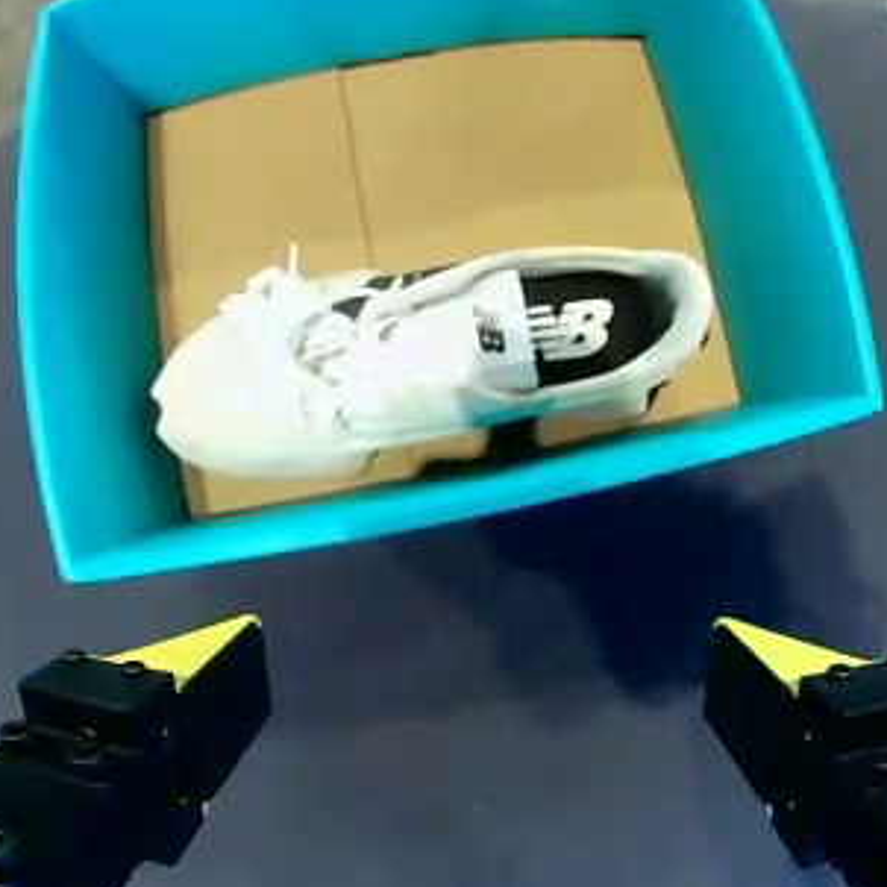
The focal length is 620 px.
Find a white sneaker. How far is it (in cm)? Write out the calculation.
Position in the image: (436, 353)
Edges: (429, 272), (435, 448)
Apparent size = sqrt((435 - 429)^2 + (448 - 272)^2) = 176 px
Real size: about 7.9 cm
Depth = focal length * real size / apparent size = 620 * 7.9 / 176 = 27.8 cm
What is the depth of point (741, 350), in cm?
35.8
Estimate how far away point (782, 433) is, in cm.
23.6
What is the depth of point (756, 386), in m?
0.349
